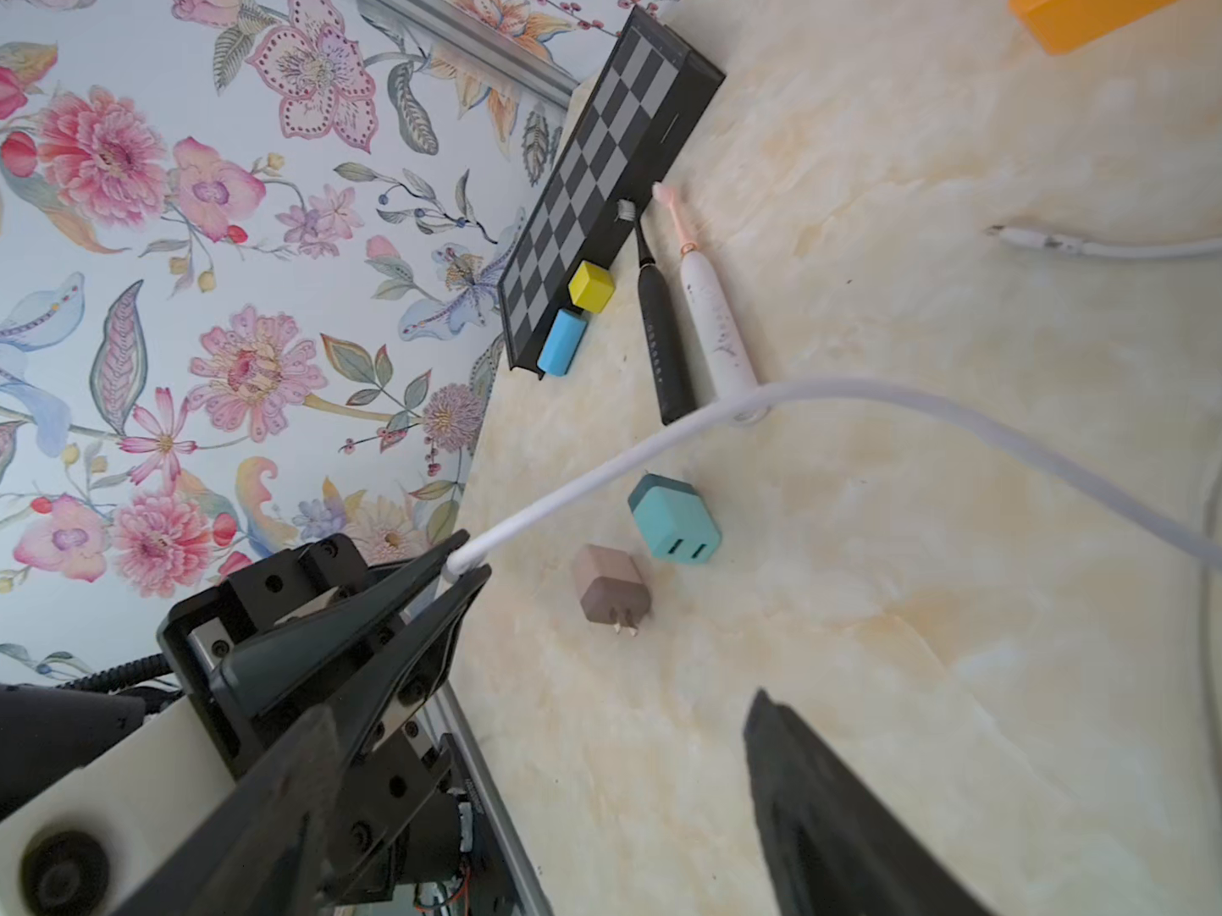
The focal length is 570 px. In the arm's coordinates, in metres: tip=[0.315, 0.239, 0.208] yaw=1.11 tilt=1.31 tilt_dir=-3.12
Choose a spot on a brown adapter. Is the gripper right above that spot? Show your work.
Brown adapter: at (611, 594)
Going straight down, the gripper lands at: (1100, 782)
Error right in the image ≈ -0.203 m
Error up in the image ≈ 0.103 m
Image right, in the arm's axes = (cos(yaw), sin(yaw)) = (cos(1.11), sin(1.11)) = (0.445, 0.896)
Image up, in the arm's axes = (-sin(yaw), cos(yaw)) = (-0.896, 0.445)
Move = error right × image right + error up × image up = -0.203 × (0.445, 0.896) + 0.103 × (-0.896, 0.445) = (-0.183, -0.136) m
New position = tip + move = (0.315, 0.239) + (-0.183, -0.136) = (0.132, 0.103) m
Length of the move = √((-0.183)² + (-0.136)²) = 0.228 m
Lined up (within 0.02 m)? 0.228 ≥ 0.02, so no
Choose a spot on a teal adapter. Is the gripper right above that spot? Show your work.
Teal adapter: at (673, 519)
Going straight down, the gripper lands at: (1100, 782)
Error right in the image ≈ -0.134 m
Error up in the image ≈ 0.124 m
Image right, in the arm's axes = (cos(yaw), sin(yaw)) = (cos(1.11), sin(1.11)) = (0.445, 0.896)
Image up, in the arm's axes = (-sin(yaw), cos(yaw)) = (-0.896, 0.445)
Move = error right × image right + error up × image up = -0.134 × (0.445, 0.896) + 0.124 × (-0.896, 0.445) = (-0.171, -0.065) m
New position = tip + move = (0.315, 0.239) + (-0.171, -0.065) = (0.144, 0.174) m
Length of the move = √((-0.171)² + (-0.065)²) = 0.183 m
Lined up (within 0.02 m)? 0.183 ≥ 0.02, so no
